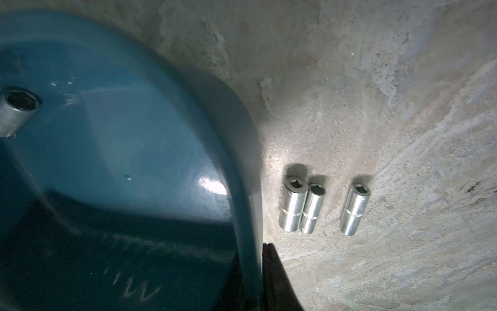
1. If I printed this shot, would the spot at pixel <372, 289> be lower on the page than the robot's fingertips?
Yes.
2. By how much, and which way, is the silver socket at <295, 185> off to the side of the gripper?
Best guess: 36 millimetres right.
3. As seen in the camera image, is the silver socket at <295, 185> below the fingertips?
No.
